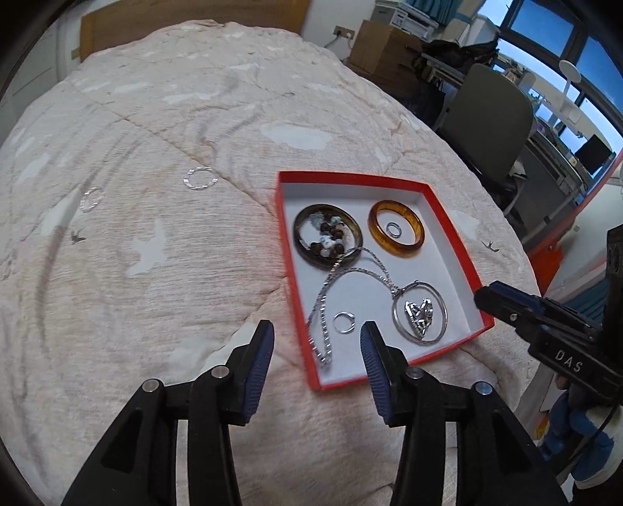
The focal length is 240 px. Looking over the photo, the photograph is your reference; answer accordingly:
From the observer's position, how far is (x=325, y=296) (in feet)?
0.71

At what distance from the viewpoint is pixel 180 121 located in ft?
0.96

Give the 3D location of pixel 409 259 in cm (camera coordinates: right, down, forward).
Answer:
(10.8, -0.7, 26.4)

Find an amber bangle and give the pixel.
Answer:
(396, 233)

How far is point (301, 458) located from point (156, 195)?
0.28 metres

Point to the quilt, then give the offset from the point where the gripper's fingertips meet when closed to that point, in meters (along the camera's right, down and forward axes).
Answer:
(136, 273), offset (-0.160, -0.028, 0.040)

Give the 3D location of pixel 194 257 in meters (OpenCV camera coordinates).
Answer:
(-0.110, -0.007, 0.195)

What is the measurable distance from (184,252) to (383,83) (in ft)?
5.78

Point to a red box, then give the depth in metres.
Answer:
(447, 222), 0.264 metres

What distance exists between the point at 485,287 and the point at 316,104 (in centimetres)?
47.6

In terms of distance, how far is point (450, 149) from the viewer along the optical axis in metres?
0.44

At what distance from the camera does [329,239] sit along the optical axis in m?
0.24

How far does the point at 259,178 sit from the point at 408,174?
0.789 feet

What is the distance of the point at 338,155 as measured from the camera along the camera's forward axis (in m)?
0.33

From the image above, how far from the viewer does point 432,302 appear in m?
0.24

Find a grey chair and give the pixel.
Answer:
(483, 116)

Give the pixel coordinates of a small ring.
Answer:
[342, 322]

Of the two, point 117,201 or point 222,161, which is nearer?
point 117,201

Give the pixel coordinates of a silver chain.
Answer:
(323, 307)

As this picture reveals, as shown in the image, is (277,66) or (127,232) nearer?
(127,232)

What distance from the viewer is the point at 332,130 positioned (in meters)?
0.36

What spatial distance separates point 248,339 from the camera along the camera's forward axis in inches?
6.87

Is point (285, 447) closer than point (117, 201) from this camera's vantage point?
Yes
